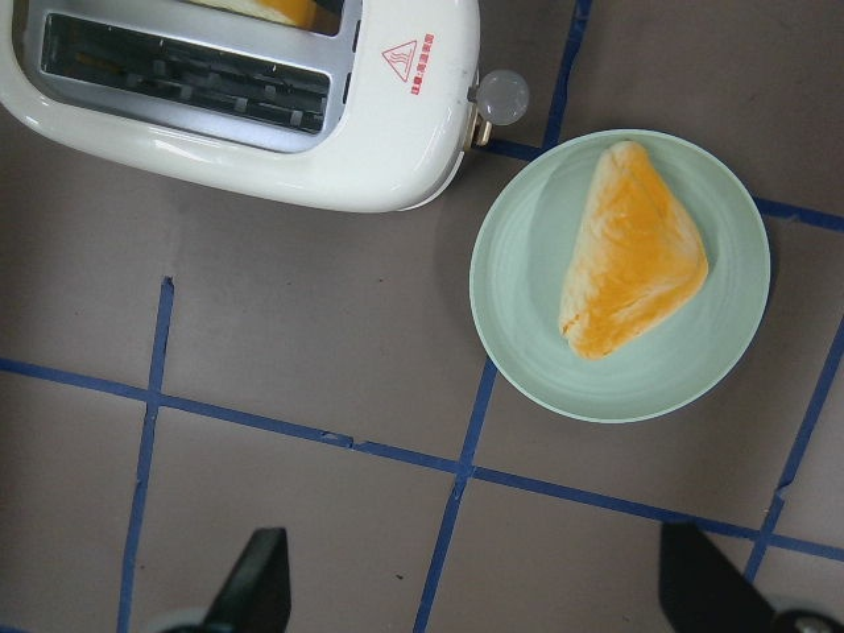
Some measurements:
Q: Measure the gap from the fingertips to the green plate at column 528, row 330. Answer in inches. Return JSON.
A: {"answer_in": 11.3}
